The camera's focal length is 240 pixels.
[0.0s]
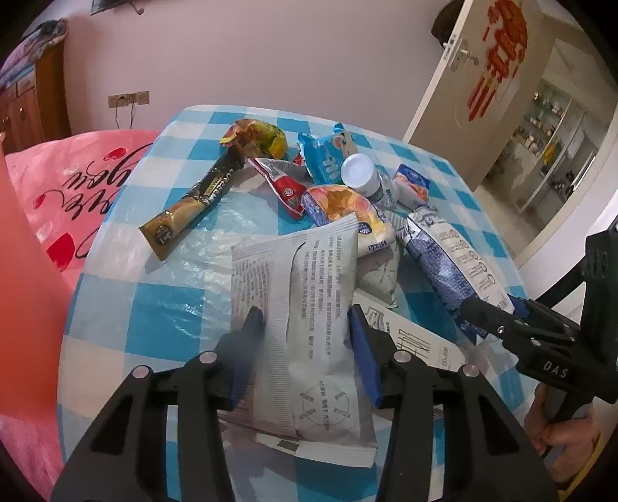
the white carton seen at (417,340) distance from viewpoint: 148 millimeters
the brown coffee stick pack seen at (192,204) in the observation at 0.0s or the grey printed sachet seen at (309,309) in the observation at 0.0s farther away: The brown coffee stick pack
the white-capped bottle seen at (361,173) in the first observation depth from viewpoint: 219 millimeters
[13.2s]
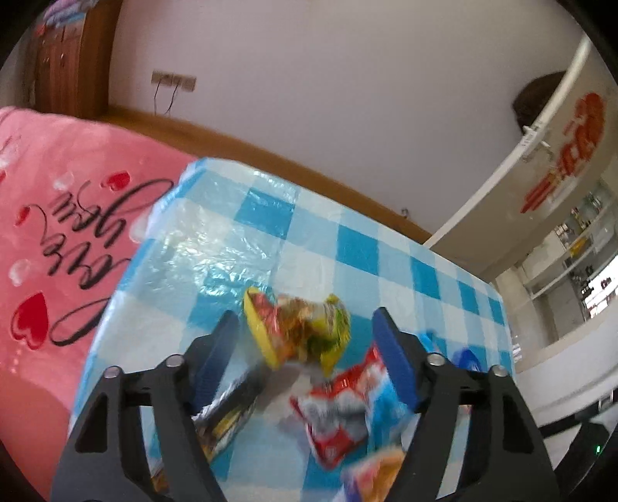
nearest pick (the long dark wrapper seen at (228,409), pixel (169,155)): The long dark wrapper seen at (228,409)
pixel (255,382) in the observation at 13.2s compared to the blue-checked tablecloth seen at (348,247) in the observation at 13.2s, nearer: Pixel (255,382) in the observation at 13.2s
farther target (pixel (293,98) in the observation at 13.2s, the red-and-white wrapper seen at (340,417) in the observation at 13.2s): Pixel (293,98) in the observation at 13.2s
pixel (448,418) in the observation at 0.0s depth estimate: 55 millimeters
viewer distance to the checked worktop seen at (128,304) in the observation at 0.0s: 137 millimeters
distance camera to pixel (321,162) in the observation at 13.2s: 1295 millimeters
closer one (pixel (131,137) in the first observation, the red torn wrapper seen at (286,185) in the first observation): The red torn wrapper seen at (286,185) in the first observation
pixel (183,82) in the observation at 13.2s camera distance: 984 millimeters
